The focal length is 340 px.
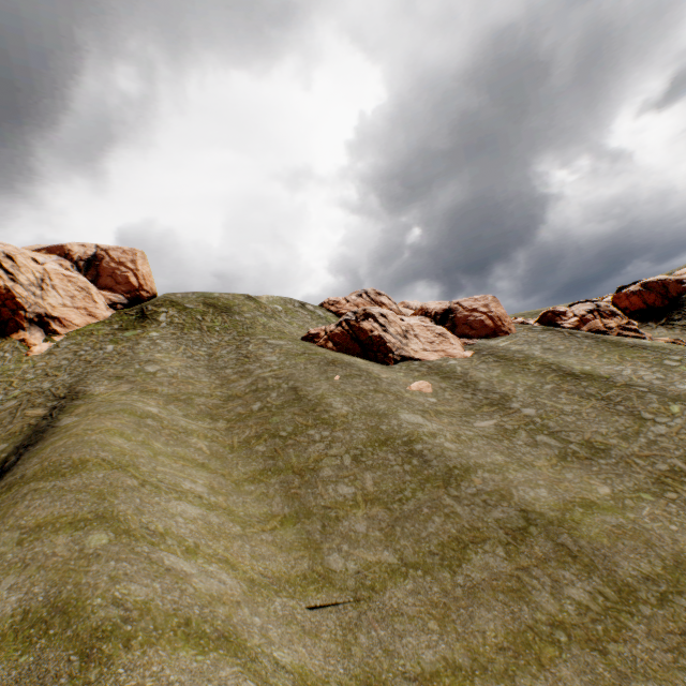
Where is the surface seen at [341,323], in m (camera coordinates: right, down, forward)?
(-0.18, -2.25, 39.00)

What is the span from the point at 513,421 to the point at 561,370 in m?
9.67

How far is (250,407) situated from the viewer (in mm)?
24219

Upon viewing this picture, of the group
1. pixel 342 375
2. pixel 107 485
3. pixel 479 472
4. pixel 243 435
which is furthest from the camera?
pixel 342 375

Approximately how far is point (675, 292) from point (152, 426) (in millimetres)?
63700

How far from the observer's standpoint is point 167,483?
543 inches

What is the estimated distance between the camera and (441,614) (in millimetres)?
11062

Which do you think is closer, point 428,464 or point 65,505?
point 65,505

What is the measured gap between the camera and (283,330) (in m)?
43.7

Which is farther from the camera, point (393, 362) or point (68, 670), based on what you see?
point (393, 362)

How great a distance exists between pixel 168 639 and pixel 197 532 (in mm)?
4374

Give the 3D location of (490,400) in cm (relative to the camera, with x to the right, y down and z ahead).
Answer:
(1105, 430, 2572)

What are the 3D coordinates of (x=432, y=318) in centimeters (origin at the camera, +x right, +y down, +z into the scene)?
(1116, -301, 4278)

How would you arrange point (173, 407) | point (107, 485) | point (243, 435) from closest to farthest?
1. point (107, 485)
2. point (243, 435)
3. point (173, 407)

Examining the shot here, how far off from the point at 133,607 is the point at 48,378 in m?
27.1

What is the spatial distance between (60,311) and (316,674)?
43.4m

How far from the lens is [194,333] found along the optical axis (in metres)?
39.3

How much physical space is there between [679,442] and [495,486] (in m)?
11.9

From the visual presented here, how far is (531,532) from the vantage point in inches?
546

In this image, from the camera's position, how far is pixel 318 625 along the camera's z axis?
10414mm

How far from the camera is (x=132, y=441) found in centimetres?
1598

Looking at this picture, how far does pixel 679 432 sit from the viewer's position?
777 inches

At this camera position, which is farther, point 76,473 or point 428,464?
point 428,464
